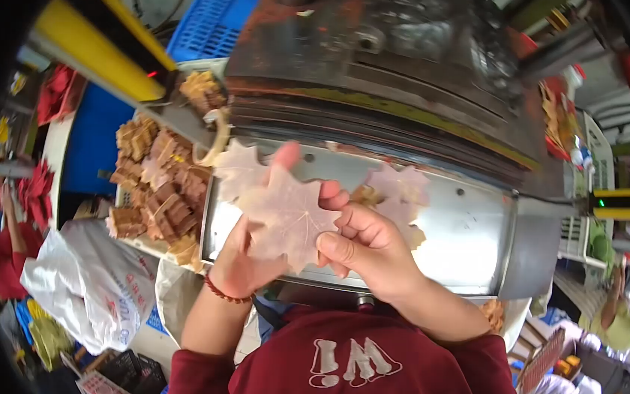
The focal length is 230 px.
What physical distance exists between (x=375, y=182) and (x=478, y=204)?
19.4 cm

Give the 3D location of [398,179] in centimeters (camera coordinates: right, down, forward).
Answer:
(11.9, -2.5, 31.7)

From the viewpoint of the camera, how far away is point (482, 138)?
0.239 metres

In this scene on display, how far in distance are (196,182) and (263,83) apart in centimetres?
22.7

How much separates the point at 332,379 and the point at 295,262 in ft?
0.396

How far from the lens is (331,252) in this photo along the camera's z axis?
0.184m

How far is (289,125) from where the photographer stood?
29.5 cm

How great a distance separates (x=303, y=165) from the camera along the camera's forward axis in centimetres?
32.8

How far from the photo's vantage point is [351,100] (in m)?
0.247

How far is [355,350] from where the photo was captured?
0.647 feet

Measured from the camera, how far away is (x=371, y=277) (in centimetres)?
17.9

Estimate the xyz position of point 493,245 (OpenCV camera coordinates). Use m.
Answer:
(0.324, 0.085, 0.321)

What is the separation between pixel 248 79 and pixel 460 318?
373mm

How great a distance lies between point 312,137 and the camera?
1.012 feet

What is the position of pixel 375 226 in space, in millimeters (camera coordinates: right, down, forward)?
(52, 25, 195)

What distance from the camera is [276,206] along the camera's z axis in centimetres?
16.2
